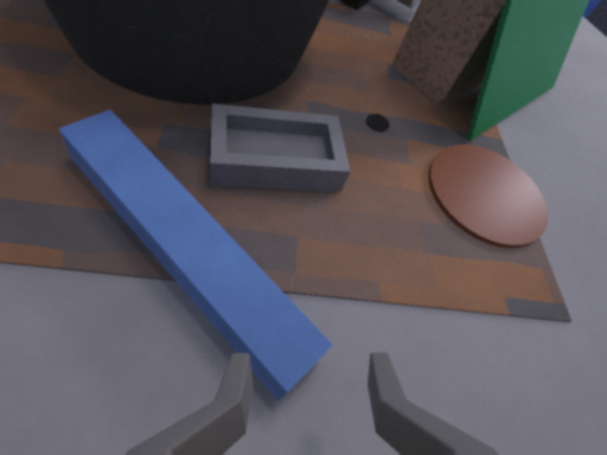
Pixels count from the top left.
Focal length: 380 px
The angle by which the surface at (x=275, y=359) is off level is 0 degrees.
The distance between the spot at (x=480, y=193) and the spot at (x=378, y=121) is 8.9 centimetres.
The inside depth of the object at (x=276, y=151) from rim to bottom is 1.1 centimetres.
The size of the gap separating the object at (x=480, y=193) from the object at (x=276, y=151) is 6.5 centimetres.
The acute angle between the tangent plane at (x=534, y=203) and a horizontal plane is 0 degrees.
